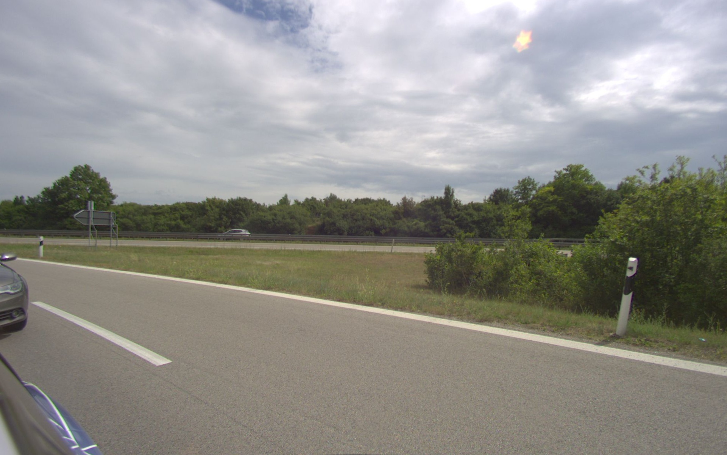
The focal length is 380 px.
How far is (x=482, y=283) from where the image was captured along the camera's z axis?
45.6ft

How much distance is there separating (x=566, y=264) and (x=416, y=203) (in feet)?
168

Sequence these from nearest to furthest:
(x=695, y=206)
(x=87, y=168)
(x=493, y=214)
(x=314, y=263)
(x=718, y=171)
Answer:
(x=695, y=206), (x=718, y=171), (x=314, y=263), (x=493, y=214), (x=87, y=168)

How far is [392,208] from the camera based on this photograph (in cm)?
6604

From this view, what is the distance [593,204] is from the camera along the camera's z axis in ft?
183

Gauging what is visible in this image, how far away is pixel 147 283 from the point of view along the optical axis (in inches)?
416

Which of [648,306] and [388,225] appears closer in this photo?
[648,306]

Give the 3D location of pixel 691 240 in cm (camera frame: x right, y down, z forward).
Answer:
(946, 38, 1069)

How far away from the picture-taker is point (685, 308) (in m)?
9.16

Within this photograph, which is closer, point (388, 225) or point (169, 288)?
point (169, 288)

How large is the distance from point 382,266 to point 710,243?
1585 centimetres

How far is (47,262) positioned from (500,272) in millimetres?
20242

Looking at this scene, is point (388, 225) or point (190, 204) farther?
point (190, 204)

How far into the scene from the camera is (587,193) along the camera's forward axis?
57.9 meters

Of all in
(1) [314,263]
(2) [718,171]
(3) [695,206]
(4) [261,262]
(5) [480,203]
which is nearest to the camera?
(3) [695,206]

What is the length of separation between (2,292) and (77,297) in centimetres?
366

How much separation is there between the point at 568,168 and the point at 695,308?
56.2 meters

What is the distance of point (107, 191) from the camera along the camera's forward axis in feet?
227

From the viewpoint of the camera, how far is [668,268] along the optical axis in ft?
33.2

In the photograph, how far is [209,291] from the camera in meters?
9.19

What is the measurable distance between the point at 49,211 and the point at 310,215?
43.9 metres

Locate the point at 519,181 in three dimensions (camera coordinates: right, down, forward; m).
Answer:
(26.24, -7.13, 61.31)

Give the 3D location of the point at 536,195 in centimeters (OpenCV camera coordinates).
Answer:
(2777, -459, 5883)
